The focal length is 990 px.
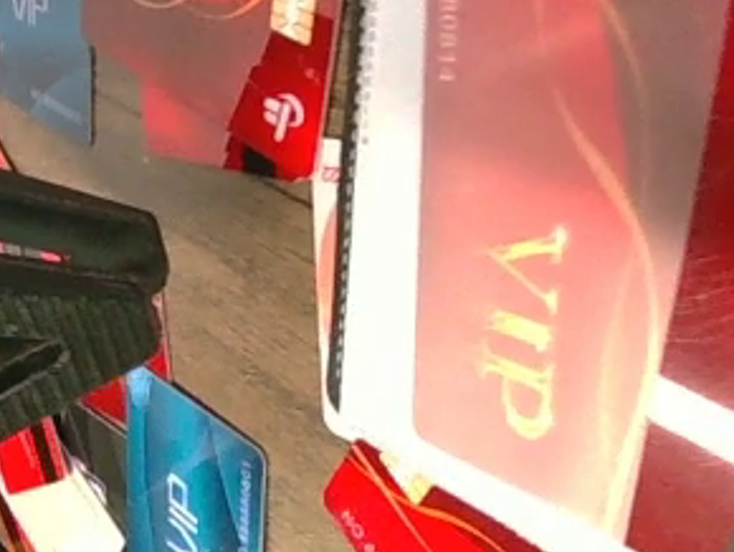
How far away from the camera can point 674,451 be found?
0.113 metres

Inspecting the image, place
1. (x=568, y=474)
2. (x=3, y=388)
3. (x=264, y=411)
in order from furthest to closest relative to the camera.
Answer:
(x=264, y=411)
(x=3, y=388)
(x=568, y=474)

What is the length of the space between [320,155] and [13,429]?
7.0 cm

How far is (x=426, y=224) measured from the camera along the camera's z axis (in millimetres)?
135

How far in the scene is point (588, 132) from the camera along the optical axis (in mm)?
112

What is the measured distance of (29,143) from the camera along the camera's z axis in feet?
0.848

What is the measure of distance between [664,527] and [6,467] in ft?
0.817

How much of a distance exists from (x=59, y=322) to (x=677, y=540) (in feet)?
0.314

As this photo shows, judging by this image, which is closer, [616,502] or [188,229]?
[616,502]

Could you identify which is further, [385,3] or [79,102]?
[79,102]

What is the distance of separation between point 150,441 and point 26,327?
3.45 inches

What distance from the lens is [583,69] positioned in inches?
4.36

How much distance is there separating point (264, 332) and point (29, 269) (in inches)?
2.09

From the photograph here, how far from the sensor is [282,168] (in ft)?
0.574

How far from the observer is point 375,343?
0.489 ft

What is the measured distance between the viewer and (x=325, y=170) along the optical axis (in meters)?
0.167

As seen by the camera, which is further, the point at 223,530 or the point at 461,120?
the point at 223,530

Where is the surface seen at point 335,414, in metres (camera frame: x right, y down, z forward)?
(-0.006, 0.025, 0.179)

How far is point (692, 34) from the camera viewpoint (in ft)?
0.329

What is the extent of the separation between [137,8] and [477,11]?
0.341 feet

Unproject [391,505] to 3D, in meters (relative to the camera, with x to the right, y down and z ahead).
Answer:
(0.004, 0.039, 0.171)

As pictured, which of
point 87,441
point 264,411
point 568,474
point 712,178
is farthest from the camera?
point 87,441

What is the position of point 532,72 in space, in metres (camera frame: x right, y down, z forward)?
(0.019, -0.024, 0.116)
